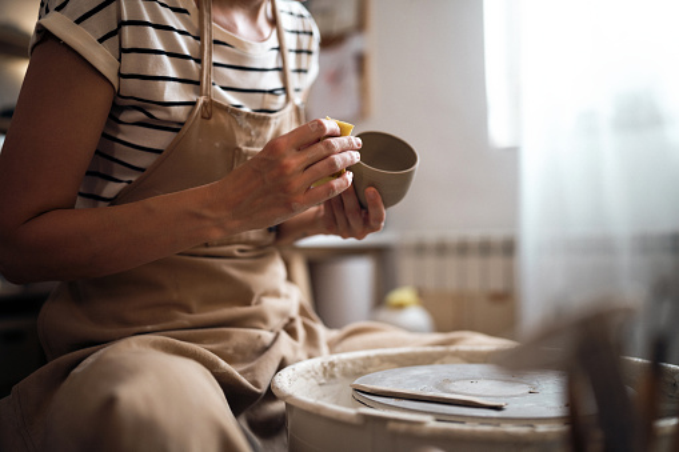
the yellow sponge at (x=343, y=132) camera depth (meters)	1.005
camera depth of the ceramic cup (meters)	1.159
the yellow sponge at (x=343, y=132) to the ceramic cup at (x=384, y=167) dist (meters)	0.166
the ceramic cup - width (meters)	0.084
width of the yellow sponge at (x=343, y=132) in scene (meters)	0.062
